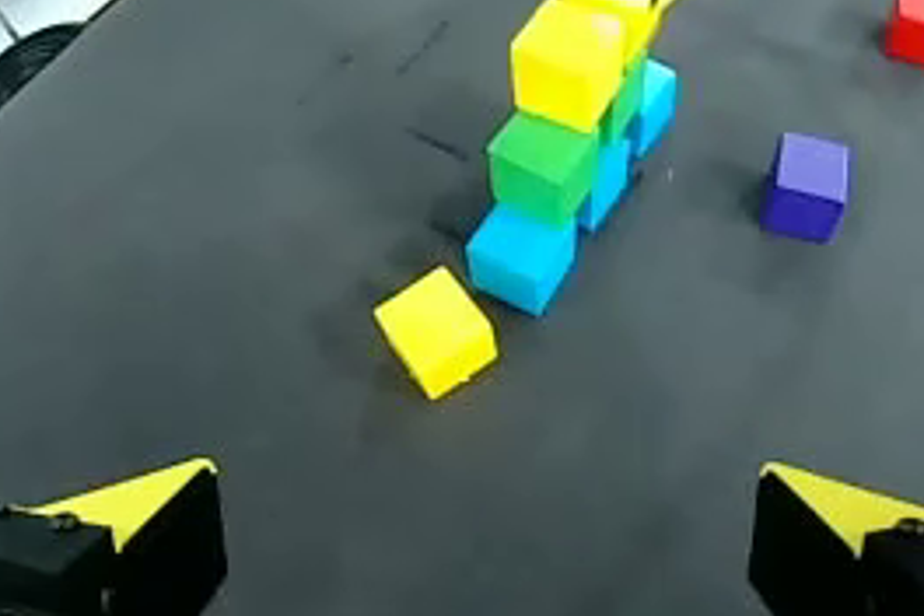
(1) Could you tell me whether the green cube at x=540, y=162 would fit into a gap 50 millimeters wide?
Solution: Yes
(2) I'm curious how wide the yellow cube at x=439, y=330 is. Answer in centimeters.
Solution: Approximately 3.1 centimeters
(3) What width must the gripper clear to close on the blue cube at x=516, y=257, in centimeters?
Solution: Approximately 3.6 centimeters
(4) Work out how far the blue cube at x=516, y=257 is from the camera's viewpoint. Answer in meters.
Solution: Approximately 0.263 meters
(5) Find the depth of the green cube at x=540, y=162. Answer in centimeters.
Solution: Approximately 25.1 centimeters
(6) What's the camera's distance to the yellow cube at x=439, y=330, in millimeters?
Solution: Approximately 251 millimeters
